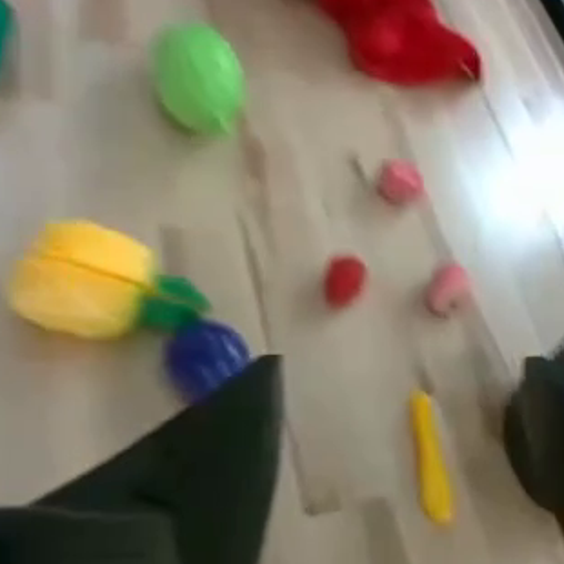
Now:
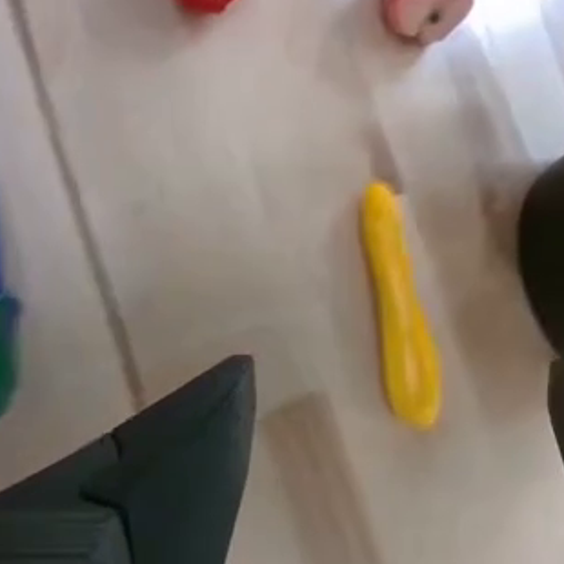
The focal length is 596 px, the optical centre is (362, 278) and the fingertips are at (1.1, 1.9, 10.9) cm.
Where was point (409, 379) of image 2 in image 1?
[433, 495]
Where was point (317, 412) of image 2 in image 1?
[384, 507]
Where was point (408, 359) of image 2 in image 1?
[433, 483]
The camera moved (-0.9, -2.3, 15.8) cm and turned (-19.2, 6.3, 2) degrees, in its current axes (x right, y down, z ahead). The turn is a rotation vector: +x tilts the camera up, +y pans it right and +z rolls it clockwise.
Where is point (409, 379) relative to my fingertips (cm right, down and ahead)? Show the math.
In image 1: (433, 495)
Lens distortion: small
Corrected for the turn = (433, 495) rotated by (19.2, -6.3, -2) degrees = (368, 284)
Disparity in y = 284 − 379 = -95 px
Pixels from centre = 284 − 278 = 6 px
Depth = (focal length × move down − pixels from centre × move ahead) / disparity = (596 × (-2.3) − 6 × 15.8) / (-95) = (-1370.8 − 94.8) / (-95) = -1465.6 / (-95) = 15.4 cm
Right of the camera = (x − centre x) × depth / focal length = (409 − 362) × 15.4 / 596 = 1.2 cm
Down from the camera = (y − centre y) × depth / focal length = (379 − 278) × 15.4 / 596 = 2.6 cm
From the fingertips = (right, down, depth) − fingertips = (1.2, 2.6, 15.4) − (1.1, 1.9, 10.9) = (0.1, 0.7, 4.5) cm
Between the fingers? no
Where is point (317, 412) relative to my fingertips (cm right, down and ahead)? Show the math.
In image 1: (384, 507)
Lens distortion: small
Corrected for the turn = (384, 507) rotated by (19.2, -6.3, -2) degrees = (323, 297)
Disparity in y = 297 − 412 = -115 px
Pixels from centre = 297 − 278 = 19 px
Depth = (focal length × move down − pixels from centre × move ahead) / disparity = (596 × (-2.3) − 19 × 15.8) / (-115) = (-1370.8 − 300.2) / (-115) = -1671 / (-115) = 14.5 cm
Right of the camera = (x − centre x) × depth / focal length = (317 − 362) × 14.5 / 596 = -1.1 cm
Down from the camera = (y − centre y) × depth / focal length = (412 − 278) × 14.5 / 596 = 3.3 cm
From the fingertips = (right, down, depth) − fingertips = (-1.1, 3.3, 14.5) − (1.1, 1.9, 10.9) = (-2.2, 1.4, 3.6) cm
Between the fingers? no
